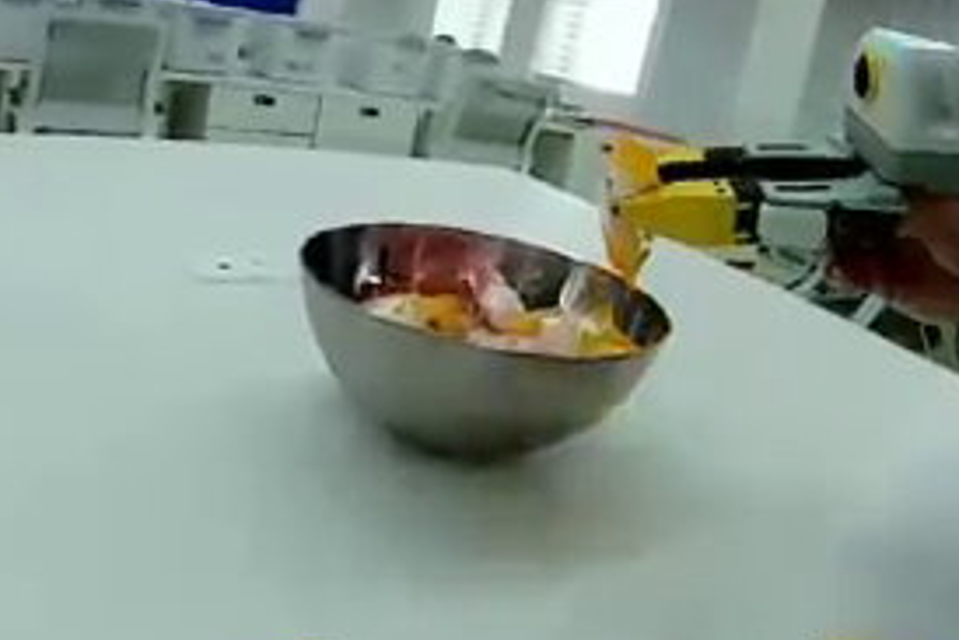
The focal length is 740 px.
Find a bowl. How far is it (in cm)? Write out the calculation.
Pixel: (449, 396)
Opposite edges: (311, 313), (637, 378)
Size in the image = √((637 - 311)² + (378 - 313)²) = 332 px
Actual size ≈ 15.4 cm
Distance = focal length · actual size / size in the image = 740 · 15.4 / 332 = 34.3 cm
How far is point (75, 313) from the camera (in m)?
0.41
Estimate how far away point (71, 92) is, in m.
1.83
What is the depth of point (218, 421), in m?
0.35
